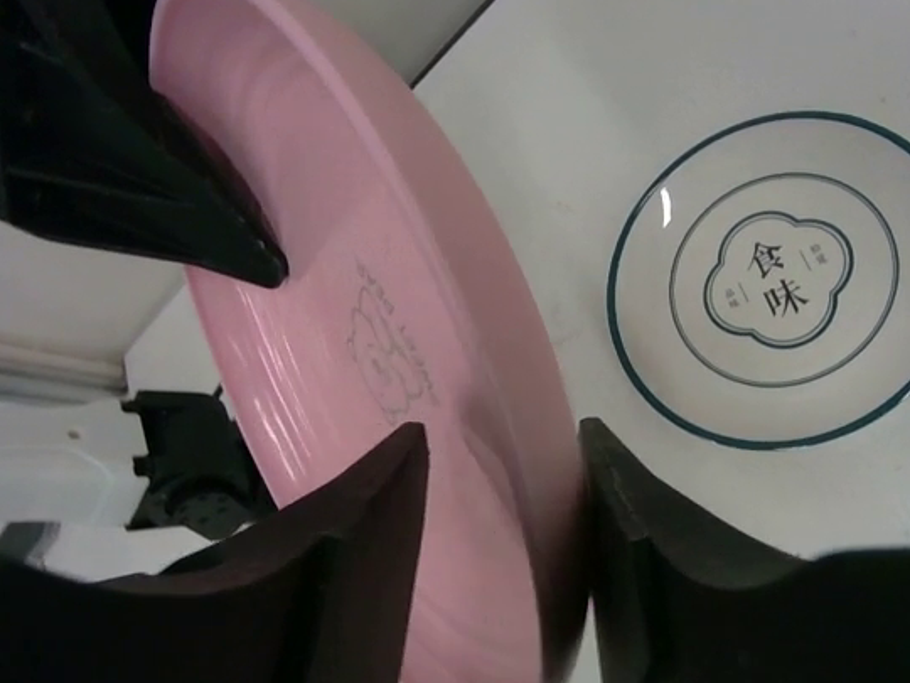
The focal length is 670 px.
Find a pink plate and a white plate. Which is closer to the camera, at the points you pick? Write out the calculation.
Pink plate: at (405, 317), depth ≈ 17.2 cm
White plate: at (789, 275), depth ≈ 34.6 cm
Comparison: 17.2 < 34.6
Answer: pink plate
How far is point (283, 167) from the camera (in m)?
0.187
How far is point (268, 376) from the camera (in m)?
0.245
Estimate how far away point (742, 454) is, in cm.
34.6
